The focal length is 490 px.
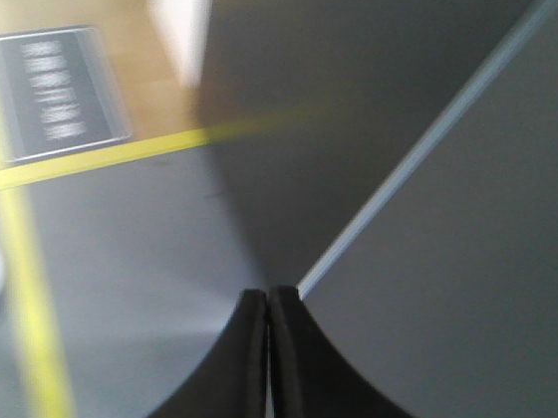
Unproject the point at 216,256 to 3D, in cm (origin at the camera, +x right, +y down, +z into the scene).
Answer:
(-17.0, 12.9, 133.5)

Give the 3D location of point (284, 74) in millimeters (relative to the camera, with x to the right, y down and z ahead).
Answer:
(9, -245, 894)

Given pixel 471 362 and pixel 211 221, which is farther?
pixel 211 221

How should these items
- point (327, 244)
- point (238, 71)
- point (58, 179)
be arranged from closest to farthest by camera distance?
point (327, 244) < point (238, 71) < point (58, 179)

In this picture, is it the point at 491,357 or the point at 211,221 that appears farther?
the point at 211,221

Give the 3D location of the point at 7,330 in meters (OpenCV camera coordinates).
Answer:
(-0.634, 0.285, 1.153)

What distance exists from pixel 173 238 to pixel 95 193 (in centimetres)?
26.2

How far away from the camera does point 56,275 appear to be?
1.236 m

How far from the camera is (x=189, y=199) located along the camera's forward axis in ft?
4.658

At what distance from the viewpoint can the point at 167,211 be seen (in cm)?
138.9

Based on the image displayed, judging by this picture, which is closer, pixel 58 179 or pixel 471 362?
pixel 471 362

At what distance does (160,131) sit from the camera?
153.0 centimetres

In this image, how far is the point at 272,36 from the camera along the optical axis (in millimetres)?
900

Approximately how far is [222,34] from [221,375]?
1.159 metres

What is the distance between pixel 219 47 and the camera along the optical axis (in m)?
1.192

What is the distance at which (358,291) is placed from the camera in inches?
31.96

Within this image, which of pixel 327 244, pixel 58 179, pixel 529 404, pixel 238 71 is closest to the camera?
pixel 529 404

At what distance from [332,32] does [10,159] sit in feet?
3.476

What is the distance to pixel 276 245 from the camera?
3.695 ft

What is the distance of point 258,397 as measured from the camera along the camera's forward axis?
0.078 m

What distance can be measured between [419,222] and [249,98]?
558mm

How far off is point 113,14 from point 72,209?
0.795m

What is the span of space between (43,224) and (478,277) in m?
1.119
